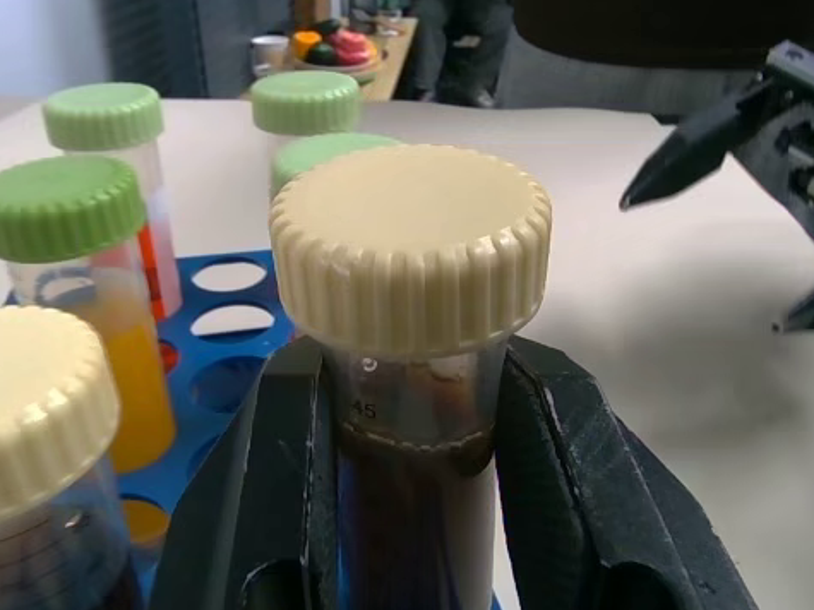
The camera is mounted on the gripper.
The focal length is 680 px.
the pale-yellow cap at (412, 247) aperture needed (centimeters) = 3.0
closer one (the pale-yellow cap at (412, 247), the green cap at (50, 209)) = pale-yellow cap
